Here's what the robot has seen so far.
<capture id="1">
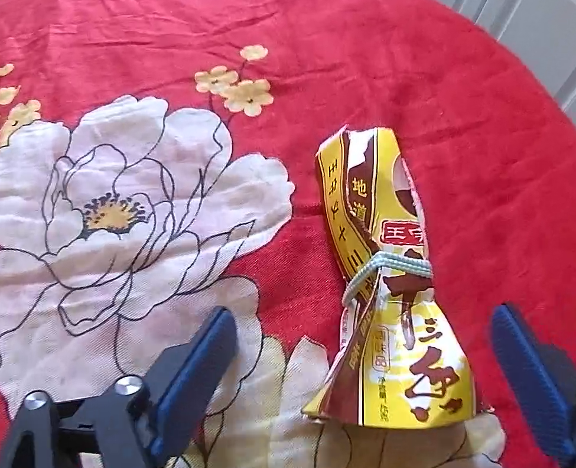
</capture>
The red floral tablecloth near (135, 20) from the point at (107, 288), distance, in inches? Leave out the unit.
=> 7.9
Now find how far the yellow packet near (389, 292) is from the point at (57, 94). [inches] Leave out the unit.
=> 8.0
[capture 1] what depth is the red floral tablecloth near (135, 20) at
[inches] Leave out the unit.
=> 8.5
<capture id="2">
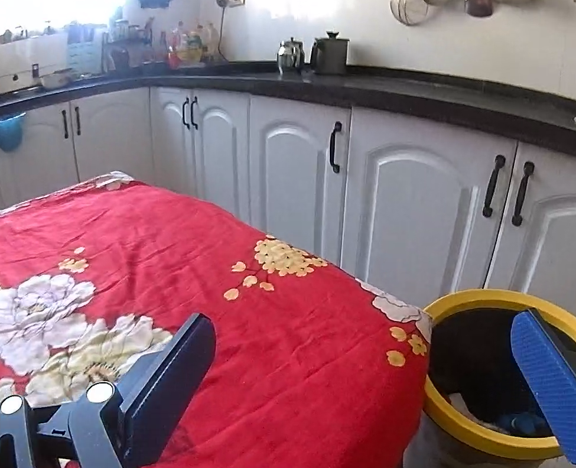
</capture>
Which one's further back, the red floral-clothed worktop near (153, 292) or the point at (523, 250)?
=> point at (523, 250)
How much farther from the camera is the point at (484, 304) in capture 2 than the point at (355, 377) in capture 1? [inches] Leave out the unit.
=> 13.8
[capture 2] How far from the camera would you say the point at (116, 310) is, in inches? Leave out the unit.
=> 13.7
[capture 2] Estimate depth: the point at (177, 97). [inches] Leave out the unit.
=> 56.0
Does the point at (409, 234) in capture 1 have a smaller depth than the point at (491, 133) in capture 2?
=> yes
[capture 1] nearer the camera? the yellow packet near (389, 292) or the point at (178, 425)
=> point at (178, 425)
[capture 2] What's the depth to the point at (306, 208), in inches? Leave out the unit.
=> 40.5
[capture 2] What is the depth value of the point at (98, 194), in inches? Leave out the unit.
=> 25.3
